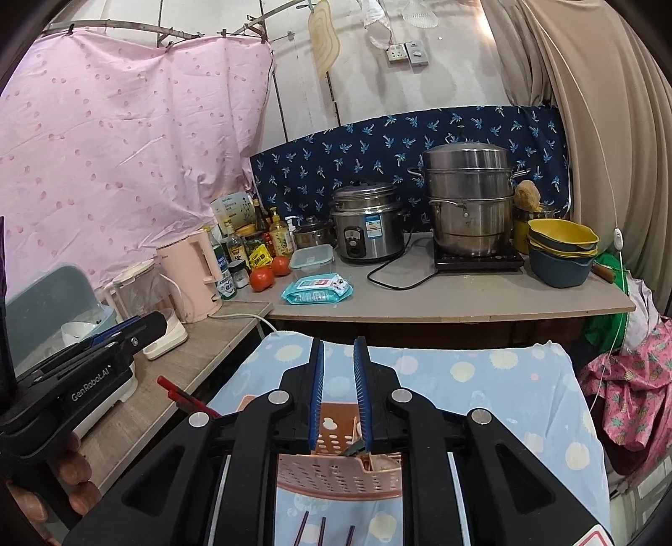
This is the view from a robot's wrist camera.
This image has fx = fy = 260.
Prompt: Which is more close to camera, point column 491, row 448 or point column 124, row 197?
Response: point column 491, row 448

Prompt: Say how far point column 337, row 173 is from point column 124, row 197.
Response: 855 millimetres

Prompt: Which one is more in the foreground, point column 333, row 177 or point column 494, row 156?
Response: point column 494, row 156

